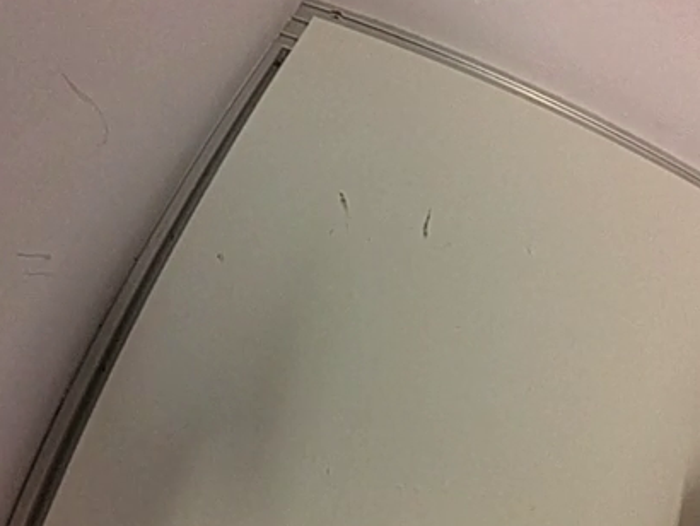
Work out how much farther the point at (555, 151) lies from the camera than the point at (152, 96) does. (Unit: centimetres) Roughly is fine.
18
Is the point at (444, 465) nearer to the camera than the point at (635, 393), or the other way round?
point at (444, 465)
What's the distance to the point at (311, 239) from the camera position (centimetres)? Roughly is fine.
39
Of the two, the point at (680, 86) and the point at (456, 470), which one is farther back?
point at (680, 86)
